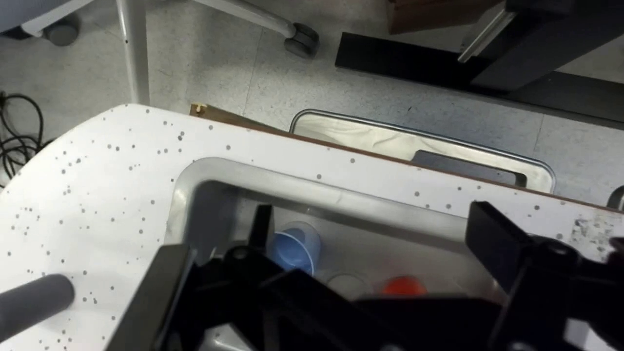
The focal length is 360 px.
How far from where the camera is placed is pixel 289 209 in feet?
0.955

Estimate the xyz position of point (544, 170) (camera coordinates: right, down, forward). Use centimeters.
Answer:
(20.3, -0.4, 31.2)

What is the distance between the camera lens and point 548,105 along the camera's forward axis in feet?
2.251

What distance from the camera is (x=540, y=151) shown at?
2.320 feet

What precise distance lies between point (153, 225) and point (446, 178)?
19.3 centimetres

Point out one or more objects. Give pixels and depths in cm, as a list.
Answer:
- cup (295,248): 23.5 cm

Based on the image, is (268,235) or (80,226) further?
(80,226)

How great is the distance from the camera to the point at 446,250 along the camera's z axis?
0.268 metres

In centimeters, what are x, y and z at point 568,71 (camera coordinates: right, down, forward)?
(49.6, -20.1, 69.1)

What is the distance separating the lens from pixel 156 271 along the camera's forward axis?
10.3 cm

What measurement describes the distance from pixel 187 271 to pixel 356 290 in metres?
0.201

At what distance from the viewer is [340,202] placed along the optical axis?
8.55 inches

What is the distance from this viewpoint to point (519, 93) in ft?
2.282

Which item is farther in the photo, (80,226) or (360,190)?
(80,226)

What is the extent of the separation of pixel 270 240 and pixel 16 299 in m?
0.195

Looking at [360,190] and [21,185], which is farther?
[21,185]

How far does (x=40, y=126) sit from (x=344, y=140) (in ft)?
3.091

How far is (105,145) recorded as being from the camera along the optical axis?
0.819 feet
